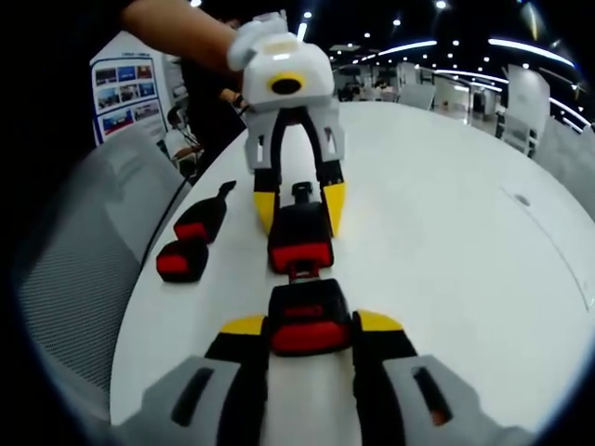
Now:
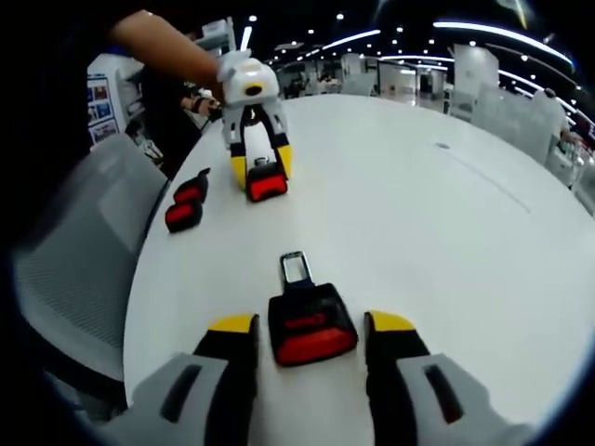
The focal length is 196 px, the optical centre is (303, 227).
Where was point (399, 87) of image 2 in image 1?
[452, 103]
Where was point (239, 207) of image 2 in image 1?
[254, 271]
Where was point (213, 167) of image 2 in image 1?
[239, 182]
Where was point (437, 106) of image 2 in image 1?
[488, 128]
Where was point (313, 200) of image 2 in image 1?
[366, 290]
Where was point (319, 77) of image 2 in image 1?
[374, 83]
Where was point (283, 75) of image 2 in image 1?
[337, 76]
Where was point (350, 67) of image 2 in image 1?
[405, 76]
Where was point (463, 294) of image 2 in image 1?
out of view
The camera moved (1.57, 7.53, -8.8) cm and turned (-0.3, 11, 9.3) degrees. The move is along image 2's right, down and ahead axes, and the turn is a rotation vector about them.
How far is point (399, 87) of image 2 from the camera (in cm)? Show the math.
Same point in image 1: (452, 103)
Lens distortion: too large to triangulate
Estimated depth ≈ 427.9 cm
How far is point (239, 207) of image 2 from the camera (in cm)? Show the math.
Same point in image 1: (254, 271)
Lens distortion: small
Without the rotation = (254, 271) rotated by (0.3, -11, -9.3) degrees = (220, 284)
Shift in y = 284 - 207 = 77 px
Pixels from centre = 284 - 227 = 57 px
Depth = (focal length * move down - pixels from centre * move ahead) / shift = (196 * 7.53 - 57 * (-8.8)) / 77 = (1475.88 - (-501.6)) / 77 = 1977.48 / 77 = 25.7 cm
